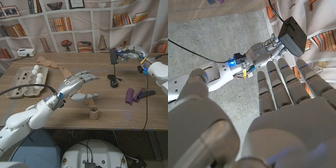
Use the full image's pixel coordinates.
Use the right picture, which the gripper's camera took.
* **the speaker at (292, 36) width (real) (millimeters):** 108
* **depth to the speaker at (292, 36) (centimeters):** 35
